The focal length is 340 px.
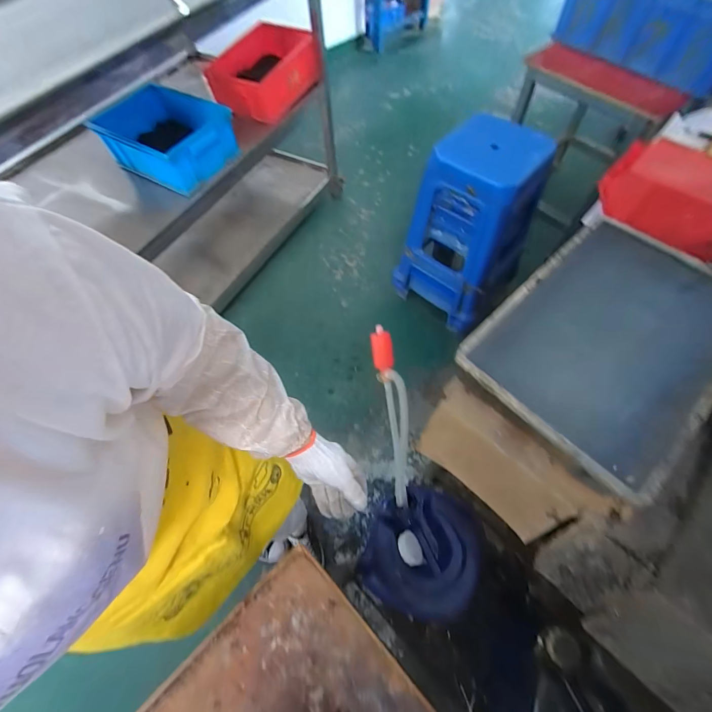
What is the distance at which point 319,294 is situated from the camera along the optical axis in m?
1.698

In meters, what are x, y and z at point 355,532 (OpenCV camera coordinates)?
(-0.003, 0.607, 1.178)

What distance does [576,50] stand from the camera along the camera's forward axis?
3.961 ft

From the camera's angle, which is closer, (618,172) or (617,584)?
(617,584)

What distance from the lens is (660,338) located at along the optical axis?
20.63 inches

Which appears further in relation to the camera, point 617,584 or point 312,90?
point 312,90

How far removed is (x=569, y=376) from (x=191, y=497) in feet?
1.972

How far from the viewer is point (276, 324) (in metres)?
1.596

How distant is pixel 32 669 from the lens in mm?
216

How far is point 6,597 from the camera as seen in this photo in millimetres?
173

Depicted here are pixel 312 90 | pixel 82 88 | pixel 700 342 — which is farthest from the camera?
pixel 312 90

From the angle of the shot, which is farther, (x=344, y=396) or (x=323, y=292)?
(x=323, y=292)

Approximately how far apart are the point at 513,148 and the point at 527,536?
1092 mm

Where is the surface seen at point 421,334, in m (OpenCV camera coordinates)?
(0.304, -0.100, 1.599)

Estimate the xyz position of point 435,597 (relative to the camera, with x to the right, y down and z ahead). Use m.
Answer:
(0.188, 0.570, 0.809)

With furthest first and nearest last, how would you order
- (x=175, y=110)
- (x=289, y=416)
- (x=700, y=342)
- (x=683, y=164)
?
(x=175, y=110), (x=683, y=164), (x=700, y=342), (x=289, y=416)

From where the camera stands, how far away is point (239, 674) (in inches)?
16.37

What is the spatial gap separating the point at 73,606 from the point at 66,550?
60mm

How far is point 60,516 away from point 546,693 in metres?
1.033

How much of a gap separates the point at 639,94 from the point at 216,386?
1.691 m

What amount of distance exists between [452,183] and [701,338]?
78.6cm

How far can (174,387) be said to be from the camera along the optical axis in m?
0.315

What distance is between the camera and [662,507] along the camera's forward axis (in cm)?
47.0
